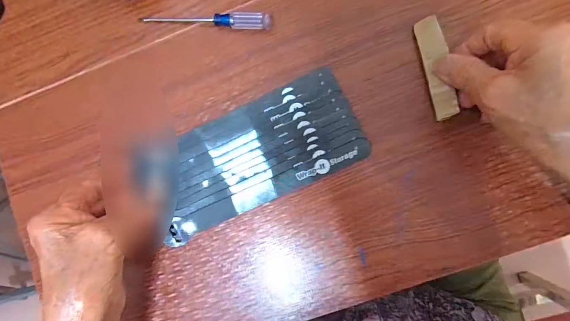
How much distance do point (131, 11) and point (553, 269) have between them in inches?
37.86

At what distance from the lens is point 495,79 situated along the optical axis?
0.647 feet

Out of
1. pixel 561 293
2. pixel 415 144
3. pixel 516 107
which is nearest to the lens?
pixel 516 107

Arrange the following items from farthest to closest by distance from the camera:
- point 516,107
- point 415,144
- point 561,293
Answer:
1. point 561,293
2. point 415,144
3. point 516,107

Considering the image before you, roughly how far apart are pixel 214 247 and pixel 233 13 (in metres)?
0.215

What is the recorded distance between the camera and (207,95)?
27.6 centimetres

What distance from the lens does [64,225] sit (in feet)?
0.650

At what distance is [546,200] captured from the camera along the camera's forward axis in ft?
0.822

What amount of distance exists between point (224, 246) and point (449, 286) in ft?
0.859

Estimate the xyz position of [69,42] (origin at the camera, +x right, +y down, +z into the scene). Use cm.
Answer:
(-20.2, -11.0, 26.6)

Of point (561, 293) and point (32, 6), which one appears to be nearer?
point (32, 6)

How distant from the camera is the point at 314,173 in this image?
10.23 inches

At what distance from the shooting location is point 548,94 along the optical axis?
6.99 inches

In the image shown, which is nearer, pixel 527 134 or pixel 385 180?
pixel 527 134

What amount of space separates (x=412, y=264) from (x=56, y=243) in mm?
272

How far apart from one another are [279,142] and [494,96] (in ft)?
0.523

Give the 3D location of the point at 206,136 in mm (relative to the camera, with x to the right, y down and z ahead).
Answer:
(-71, -22, 262)

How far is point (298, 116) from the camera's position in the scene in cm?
26.0

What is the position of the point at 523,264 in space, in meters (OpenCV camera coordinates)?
(0.601, 0.261, 0.762)

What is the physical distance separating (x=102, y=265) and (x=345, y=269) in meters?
0.188

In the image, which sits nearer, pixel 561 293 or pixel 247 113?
pixel 247 113

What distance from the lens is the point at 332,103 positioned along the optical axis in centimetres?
25.9

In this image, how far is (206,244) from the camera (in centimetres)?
26.9
